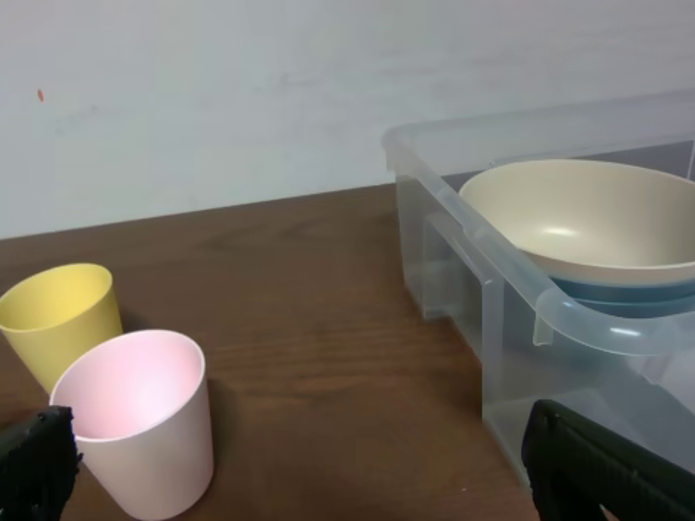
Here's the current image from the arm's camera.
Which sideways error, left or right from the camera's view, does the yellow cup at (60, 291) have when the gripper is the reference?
Left.

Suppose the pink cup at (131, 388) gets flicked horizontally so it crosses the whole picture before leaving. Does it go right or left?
Right.

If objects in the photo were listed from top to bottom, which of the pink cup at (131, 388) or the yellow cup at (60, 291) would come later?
The pink cup.

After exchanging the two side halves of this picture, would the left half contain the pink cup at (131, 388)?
No.

